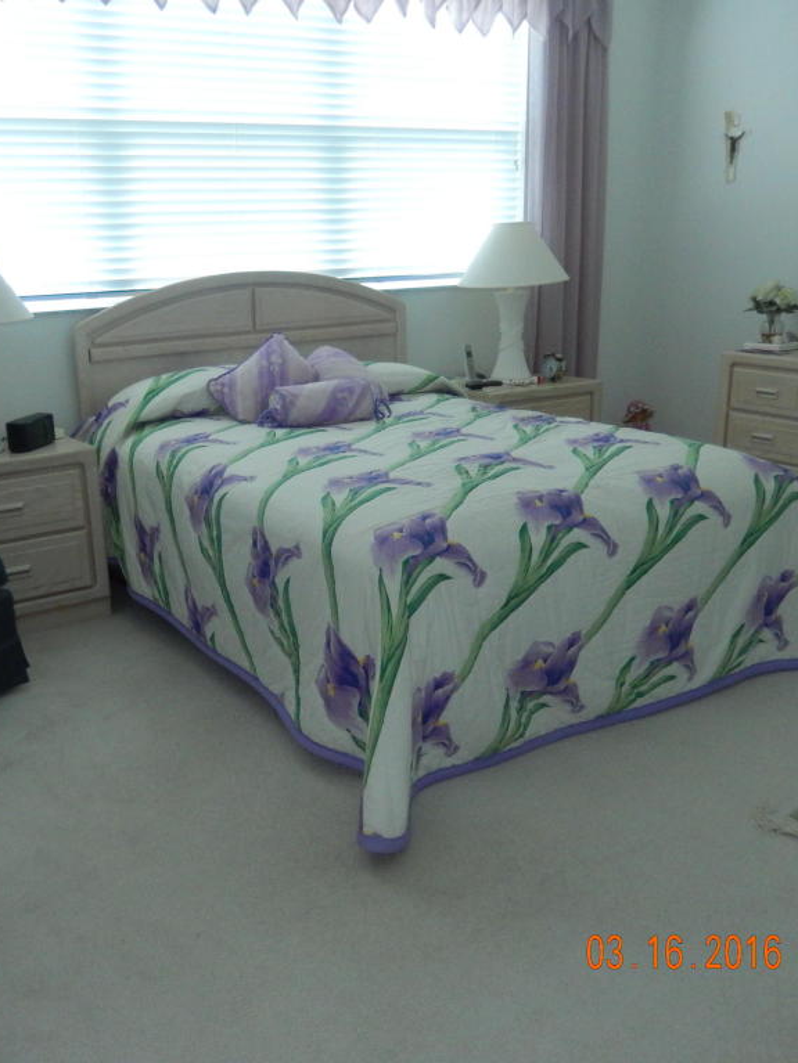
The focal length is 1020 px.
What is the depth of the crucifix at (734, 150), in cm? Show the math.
Edge pixels: (731, 110), (731, 182)
Real size ≈ 36.1 cm
Size in the image = 182 - 110 = 72 px
Distance = focal length × real size / size in the image = 1020 × 36.1 / 72 = 511.4 cm
